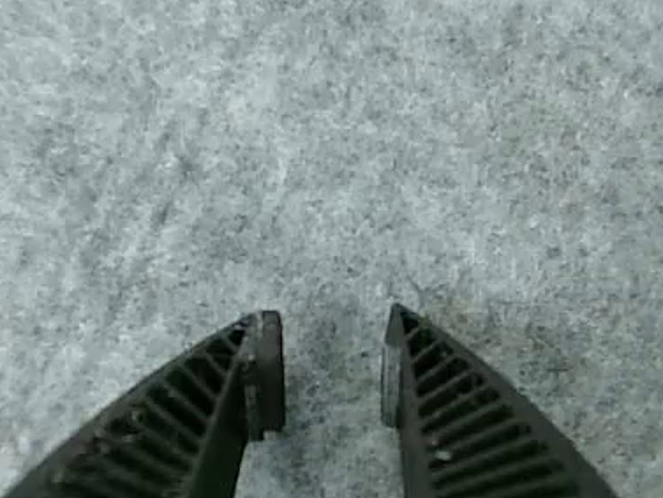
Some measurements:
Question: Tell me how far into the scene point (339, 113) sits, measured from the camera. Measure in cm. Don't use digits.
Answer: Fifteen centimetres

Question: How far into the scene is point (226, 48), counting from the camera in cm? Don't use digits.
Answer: Fifteen centimetres

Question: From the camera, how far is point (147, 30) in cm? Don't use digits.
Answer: Fifteen centimetres

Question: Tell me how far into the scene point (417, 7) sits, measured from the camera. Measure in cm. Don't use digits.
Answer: Fifteen centimetres

